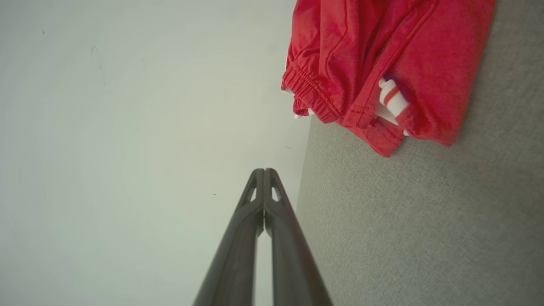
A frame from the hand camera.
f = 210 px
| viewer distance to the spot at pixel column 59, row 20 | 43.6 cm |
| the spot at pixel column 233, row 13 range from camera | 45.8 cm |
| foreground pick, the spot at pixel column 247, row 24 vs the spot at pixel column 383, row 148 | the spot at pixel column 383, row 148 |
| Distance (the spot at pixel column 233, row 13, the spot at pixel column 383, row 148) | 46.0 cm |
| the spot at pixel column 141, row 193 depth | 68.4 cm |
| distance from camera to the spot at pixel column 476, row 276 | 10.8 cm |
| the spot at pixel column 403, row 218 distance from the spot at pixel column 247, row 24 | 48.7 cm |
